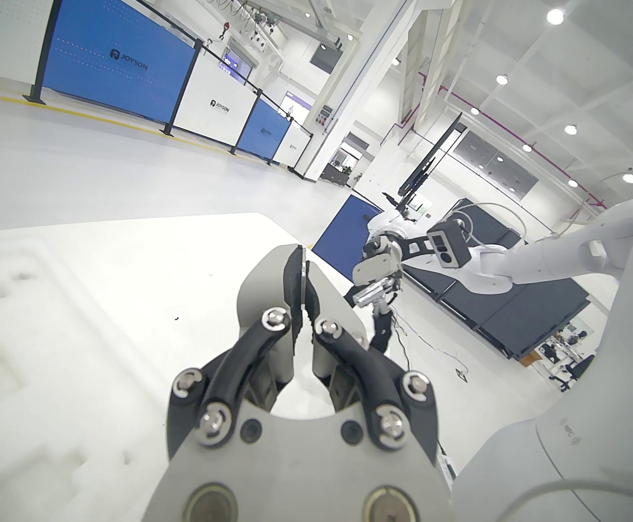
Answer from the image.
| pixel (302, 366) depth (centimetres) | 39 |
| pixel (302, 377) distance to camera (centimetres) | 37 |
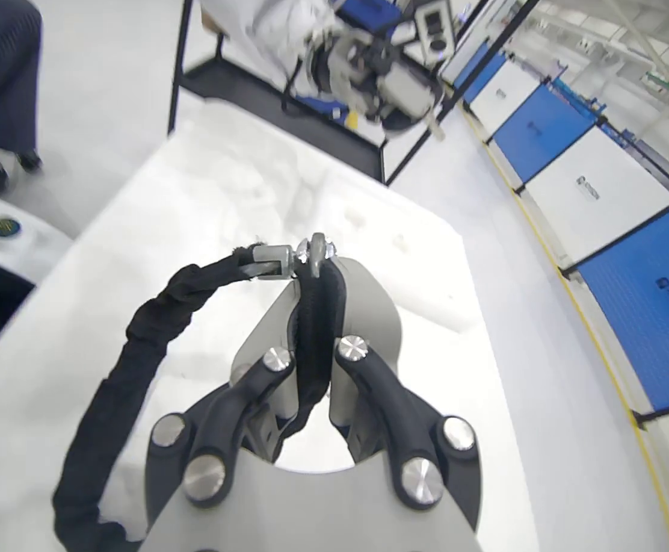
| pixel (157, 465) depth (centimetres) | 6 |
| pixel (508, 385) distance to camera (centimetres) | 150 |
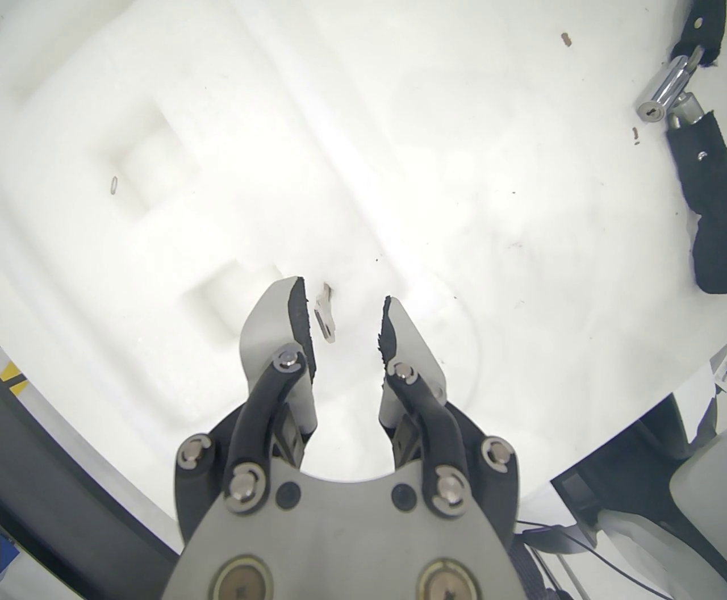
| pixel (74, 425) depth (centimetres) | 22 |
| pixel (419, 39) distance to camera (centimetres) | 16 |
